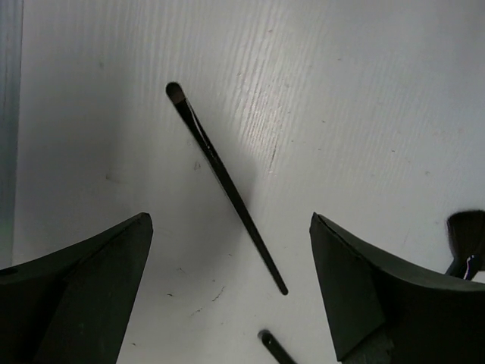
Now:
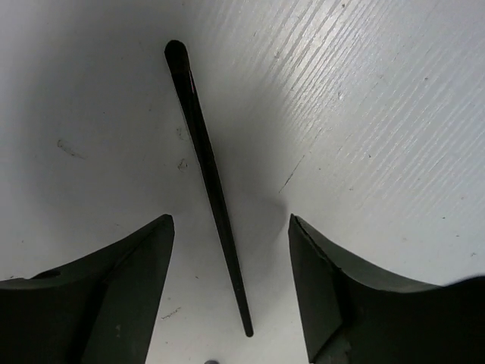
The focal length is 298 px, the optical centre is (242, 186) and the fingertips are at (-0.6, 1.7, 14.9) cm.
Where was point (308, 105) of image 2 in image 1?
[269, 99]
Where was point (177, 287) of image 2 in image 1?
[217, 267]
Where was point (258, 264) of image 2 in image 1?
[273, 228]
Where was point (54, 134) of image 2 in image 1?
[102, 171]
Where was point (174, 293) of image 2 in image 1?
[216, 274]
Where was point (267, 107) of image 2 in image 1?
[243, 108]
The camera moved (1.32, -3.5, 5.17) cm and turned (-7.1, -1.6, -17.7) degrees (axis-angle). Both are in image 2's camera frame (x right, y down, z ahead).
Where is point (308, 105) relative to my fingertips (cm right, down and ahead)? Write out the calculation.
In image 1: (269, 99)
Lens distortion: small
Corrected for the turn = (269, 99) rotated by (7.1, 1.6, 17.7) degrees = (311, 72)
Shift in y = 72 − 105 = -33 px
Pixels from centre = 72 − 186 = -114 px
Depth = (focal length × move down − pixels from centre × move ahead) ÷ shift = (298 × (-3.5) − (-114) × 5.17) ÷ (-33) = (-1043 − (-589.38)) ÷ (-33) = -453.62 ÷ (-33) = 13.7 cm
Right of the camera = (x − centre x) × depth ÷ focal length = (308 − 242) × 13.7 ÷ 298 = 3.0 cm
Down from the camera = (y − centre y) × depth ÷ focal length = (105 − 186) × 13.7 ÷ 298 = -3.7 cm
Offset = (right, down, depth) − fingertips = (3.0, -3.7, 13.7) − (-0.6, 1.7, 14.9) = (3.6, -5.4, -1.2) cm
Between the fingers? no
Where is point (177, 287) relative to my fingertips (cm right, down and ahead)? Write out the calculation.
In image 1: (217, 267)
Lens distortion: small
Corrected for the turn = (217, 267) rotated by (7.1, 1.6, 17.7) degrees = (208, 219)
Shift in y = 219 − 287 = -68 px
Pixels from centre = 219 − 186 = 33 px
Depth = (focal length × move down − pixels from centre × move ahead) ÷ shift = (298 × (-3.5) − 33 × 5.17) ÷ (-68) = (-1043 − 170.61) ÷ (-68) = -1213.61 ÷ (-68) = 17.8 cm
Right of the camera = (x − centre x) × depth ÷ focal length = (177 − 242) × 17.8 ÷ 298 = -3.9 cm
Down from the camera = (y − centre y) × depth ÷ focal length = (287 − 186) × 17.8 ÷ 298 = 6.0 cm
Offset = (right, down, depth) − fingertips = (-3.9, 6.0, 17.8) − (-0.6, 1.7, 14.9) = (-3.3, 4.3, 2.9) cm
Between the fingers? no
